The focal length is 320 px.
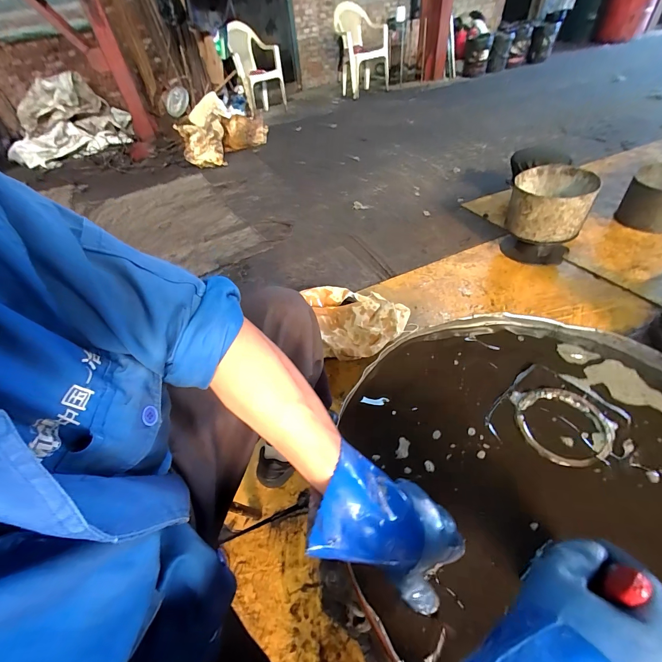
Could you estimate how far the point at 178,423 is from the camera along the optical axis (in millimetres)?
448

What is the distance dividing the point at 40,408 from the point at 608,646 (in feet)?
1.24

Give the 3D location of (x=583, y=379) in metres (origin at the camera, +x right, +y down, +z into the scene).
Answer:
(0.409, 0.079, 0.533)

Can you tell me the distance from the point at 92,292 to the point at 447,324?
0.57 meters

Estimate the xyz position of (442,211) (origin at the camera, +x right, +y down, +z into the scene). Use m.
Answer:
(0.591, -0.636, 1.749)

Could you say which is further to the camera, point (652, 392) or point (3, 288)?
point (652, 392)

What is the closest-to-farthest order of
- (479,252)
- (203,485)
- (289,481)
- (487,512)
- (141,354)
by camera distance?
(141,354), (487,512), (203,485), (289,481), (479,252)

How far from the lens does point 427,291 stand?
1.32 m

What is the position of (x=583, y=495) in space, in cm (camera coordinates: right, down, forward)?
(32.1, 21.0, 41.5)

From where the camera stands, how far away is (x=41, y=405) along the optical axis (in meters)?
0.21

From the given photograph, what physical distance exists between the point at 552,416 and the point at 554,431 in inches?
1.05

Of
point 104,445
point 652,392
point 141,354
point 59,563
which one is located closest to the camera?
point 59,563

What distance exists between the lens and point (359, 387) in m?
0.54

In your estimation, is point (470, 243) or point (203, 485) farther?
point (470, 243)

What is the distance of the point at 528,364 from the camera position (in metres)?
0.56

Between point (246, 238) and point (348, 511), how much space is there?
1.61 metres

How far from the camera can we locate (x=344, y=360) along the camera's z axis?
1088mm

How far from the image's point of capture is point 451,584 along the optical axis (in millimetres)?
361

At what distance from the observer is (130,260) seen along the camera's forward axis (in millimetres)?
256

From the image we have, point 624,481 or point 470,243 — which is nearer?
point 624,481

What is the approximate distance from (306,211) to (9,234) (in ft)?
5.76

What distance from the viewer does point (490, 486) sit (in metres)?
0.43

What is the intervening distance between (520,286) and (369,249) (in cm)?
66.0
